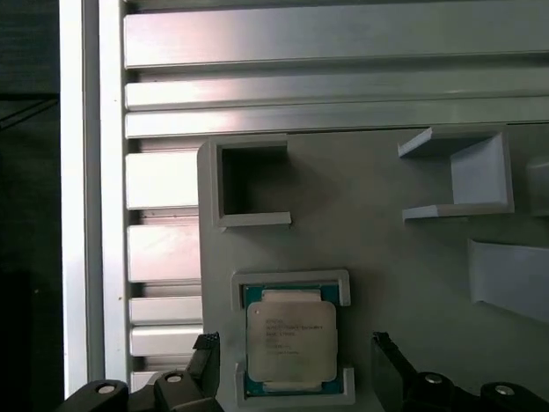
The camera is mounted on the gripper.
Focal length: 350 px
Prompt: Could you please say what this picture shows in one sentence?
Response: It shows a view past a black gripper of a computer processor held in a grey fixture on a ridged metal surface.

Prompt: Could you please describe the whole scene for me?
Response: A computer processor with a metal lid and a blue-green edge sits in a holder on a flat grey plate, with other grey bracket-like pieces nearby. The plate rests on a ridged, silvery metal surface, and the area to the far left is dark. Black gripper parts are visible along the bottom edge.

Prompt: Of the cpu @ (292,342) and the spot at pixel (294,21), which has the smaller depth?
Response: the cpu @ (292,342)

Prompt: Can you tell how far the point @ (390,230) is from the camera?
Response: 0.184m

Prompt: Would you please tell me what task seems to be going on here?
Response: The gripper seems to be positioned to pick up or place a computer processor.

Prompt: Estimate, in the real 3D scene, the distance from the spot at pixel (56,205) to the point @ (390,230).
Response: 1.121m

